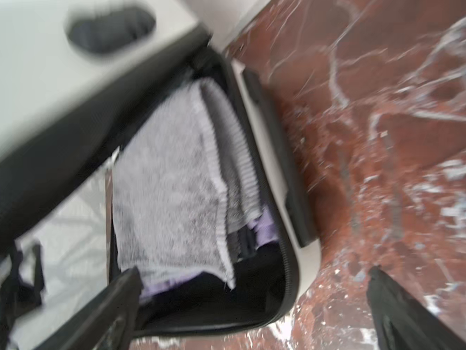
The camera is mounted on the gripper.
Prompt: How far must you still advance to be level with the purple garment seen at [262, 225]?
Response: ~14.2 cm

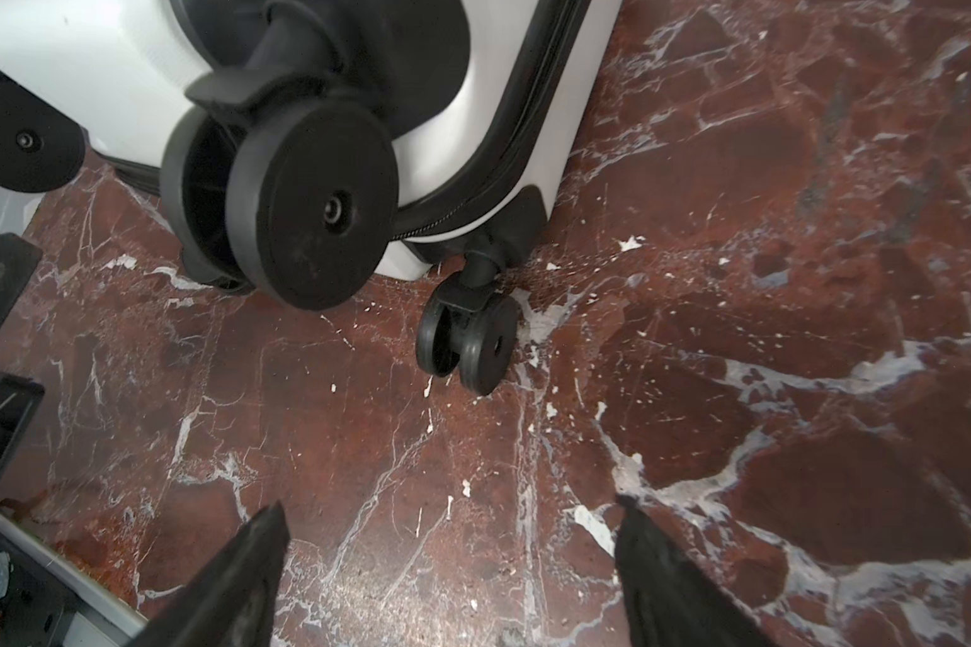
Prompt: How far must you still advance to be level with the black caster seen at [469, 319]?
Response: ~13.9 cm

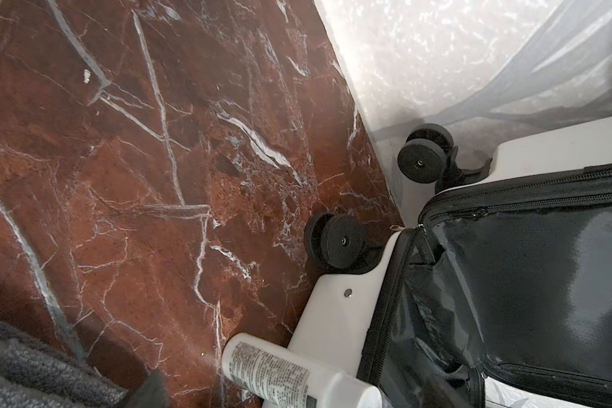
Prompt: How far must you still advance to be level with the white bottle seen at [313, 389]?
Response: ~8.2 cm

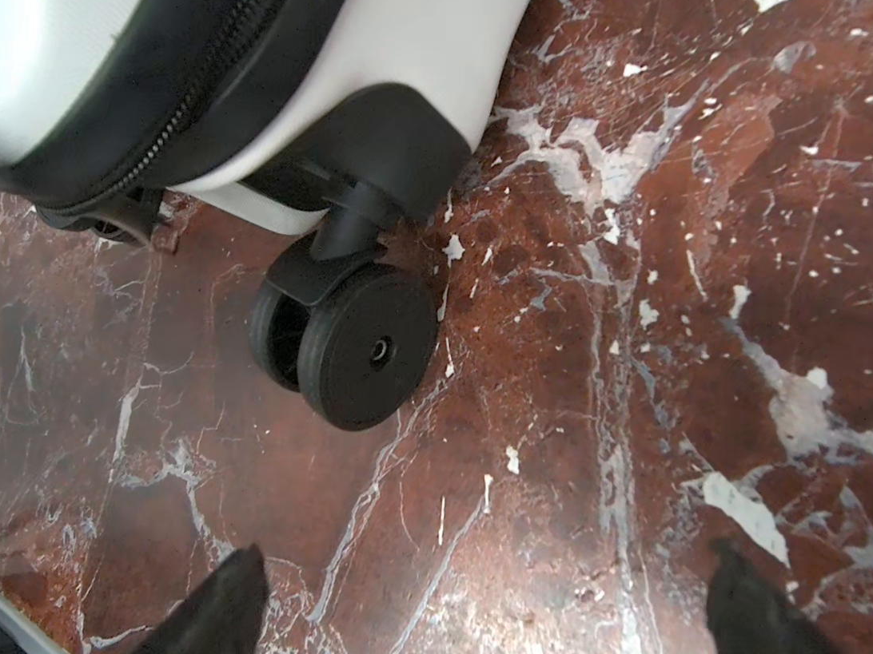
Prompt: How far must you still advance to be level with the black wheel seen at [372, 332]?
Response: ~9.7 cm

